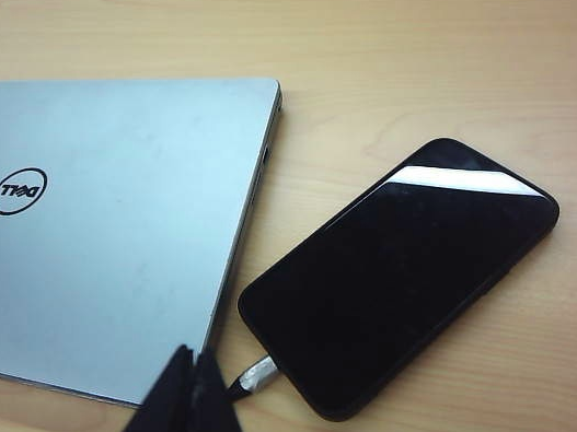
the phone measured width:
3.1 in
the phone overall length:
6.4 in
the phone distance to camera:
9.9 in
